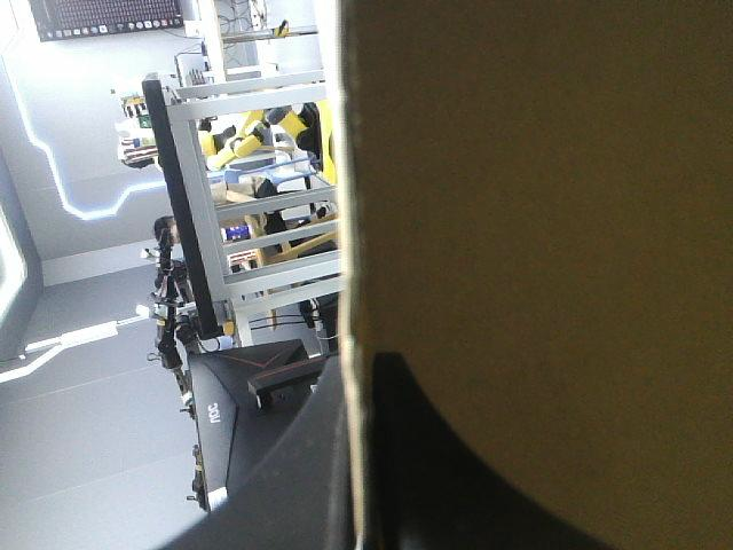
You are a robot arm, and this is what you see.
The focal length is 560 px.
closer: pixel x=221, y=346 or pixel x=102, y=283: Pixel x=221, y=346.
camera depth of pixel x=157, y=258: 196 centimeters.
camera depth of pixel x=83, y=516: 248 centimeters.
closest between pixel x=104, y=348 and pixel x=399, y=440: Pixel x=399, y=440.
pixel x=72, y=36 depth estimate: 376 centimeters.
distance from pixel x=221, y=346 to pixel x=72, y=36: 306 centimeters.
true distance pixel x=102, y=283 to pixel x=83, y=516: 192 centimeters.
